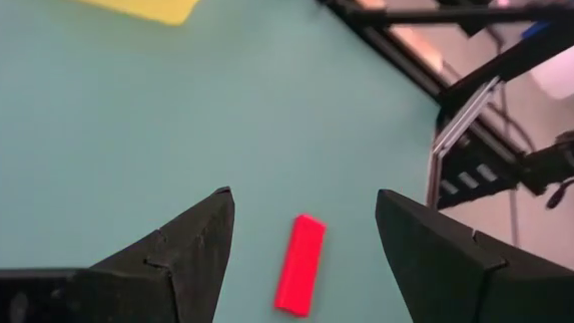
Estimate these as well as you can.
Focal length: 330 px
Question: How far ahead of your fingertips is the bar, counting only the way the gripper faces (cm)? Number only.
Answer: 15.1

Question: Is moving up or moving down in the wrist cam view what aims the gripper at the bar?
Answer: down

